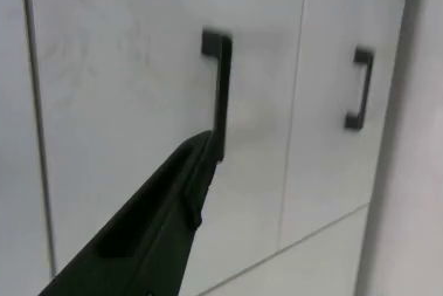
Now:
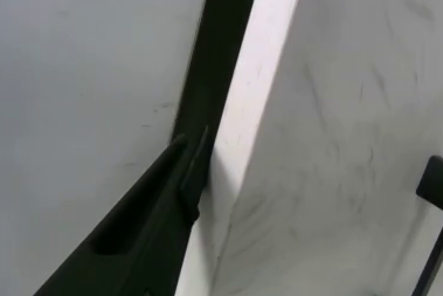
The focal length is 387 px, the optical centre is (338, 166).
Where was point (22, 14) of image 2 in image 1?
out of view
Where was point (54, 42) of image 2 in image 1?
out of view
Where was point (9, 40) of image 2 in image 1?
out of view
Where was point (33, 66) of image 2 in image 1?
out of view
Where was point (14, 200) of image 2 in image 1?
out of view
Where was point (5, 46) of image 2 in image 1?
out of view
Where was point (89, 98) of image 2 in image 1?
out of view
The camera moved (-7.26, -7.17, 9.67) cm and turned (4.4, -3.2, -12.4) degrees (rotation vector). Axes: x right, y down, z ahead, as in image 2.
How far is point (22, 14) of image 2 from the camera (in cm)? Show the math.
Same point in image 1: out of view, so can't triangulate
Depth by eye: about 9.7 cm
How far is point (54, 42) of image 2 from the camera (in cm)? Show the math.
Same point in image 1: out of view, so can't triangulate
Depth by eye: about 10.3 cm
